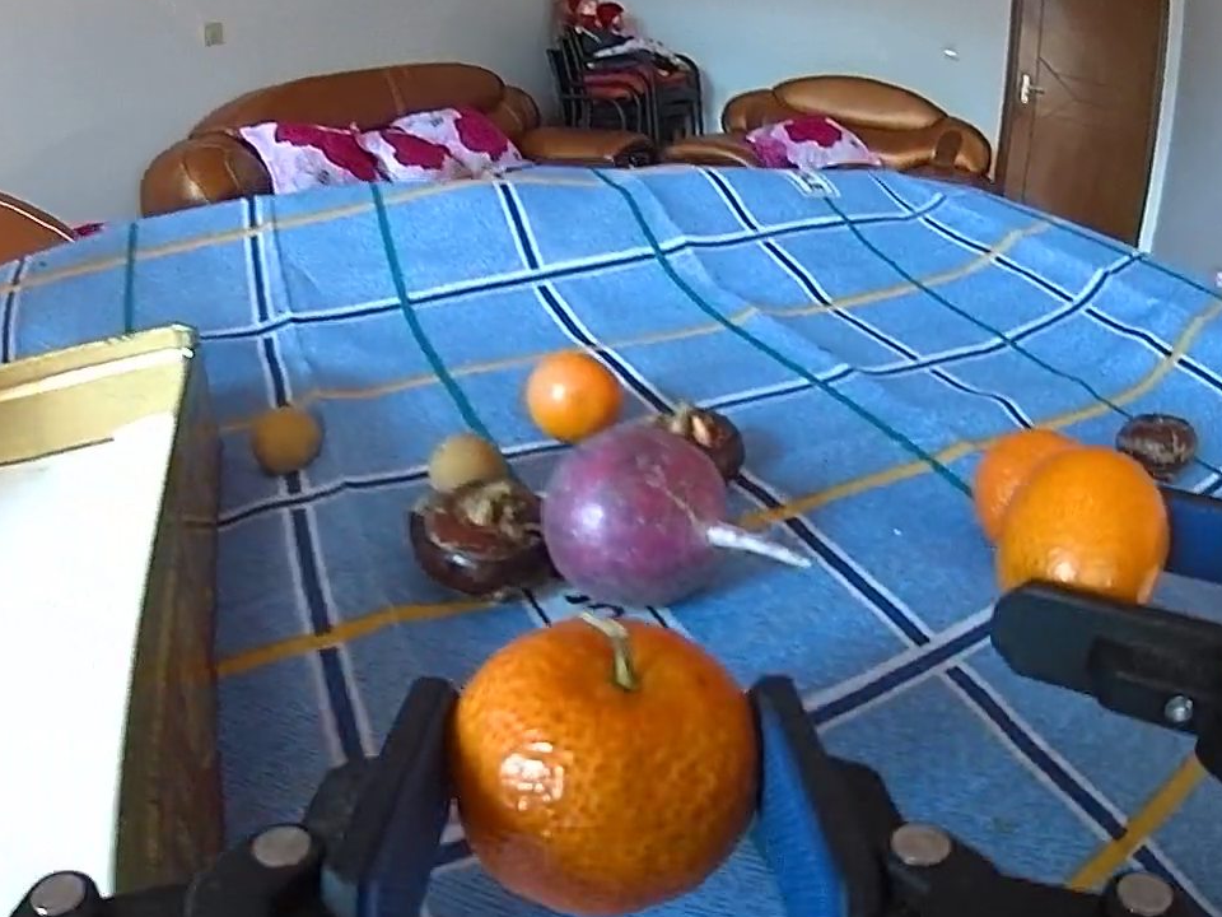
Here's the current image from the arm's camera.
the large orange seen at (x=606, y=746) width: 4.2 cm
the gold tin seen at (x=54, y=403) ↔ the large orange seen at (x=606, y=746) distance: 31.1 cm
the gold tin seen at (x=54, y=403) depth: 27.8 cm
camera-to-large orange seen at (x=606, y=746) distance: 9.5 cm
